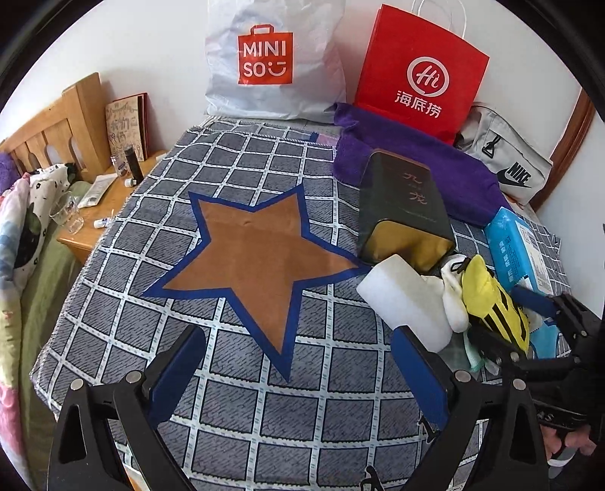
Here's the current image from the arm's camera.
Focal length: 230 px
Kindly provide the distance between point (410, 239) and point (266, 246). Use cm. approximately 12.6cm
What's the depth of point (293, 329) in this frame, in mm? approximately 171mm
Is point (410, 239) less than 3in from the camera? nope
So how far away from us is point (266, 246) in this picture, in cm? approximately 20.9cm
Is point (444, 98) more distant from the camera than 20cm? yep
